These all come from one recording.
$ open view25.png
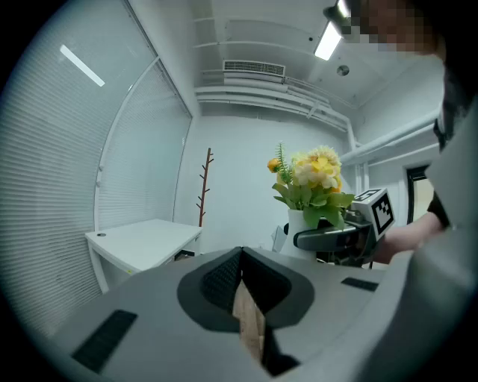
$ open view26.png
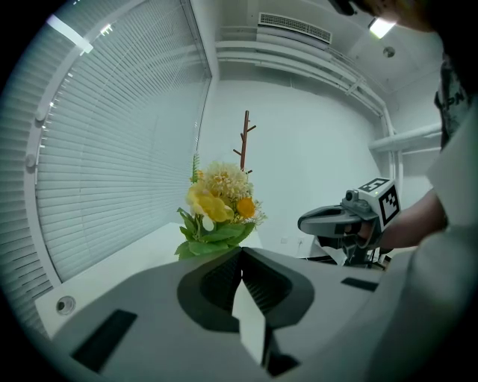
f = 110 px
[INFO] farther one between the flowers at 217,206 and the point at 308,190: the point at 308,190
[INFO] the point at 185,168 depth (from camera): 2.8 feet
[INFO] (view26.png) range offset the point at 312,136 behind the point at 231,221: 3.5 feet
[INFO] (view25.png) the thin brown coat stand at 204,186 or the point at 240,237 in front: the thin brown coat stand at 204,186
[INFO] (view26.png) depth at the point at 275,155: 4.0 feet
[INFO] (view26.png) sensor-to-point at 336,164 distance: 4.0 feet
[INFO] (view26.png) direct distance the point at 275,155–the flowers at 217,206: 4.2 feet
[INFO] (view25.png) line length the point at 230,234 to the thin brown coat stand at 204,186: 2.7 feet
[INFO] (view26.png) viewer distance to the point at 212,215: 0.4 feet
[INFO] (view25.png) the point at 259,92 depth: 4.4 feet
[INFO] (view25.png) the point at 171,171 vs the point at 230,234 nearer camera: the point at 171,171
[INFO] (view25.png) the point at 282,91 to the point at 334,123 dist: 3.8 feet
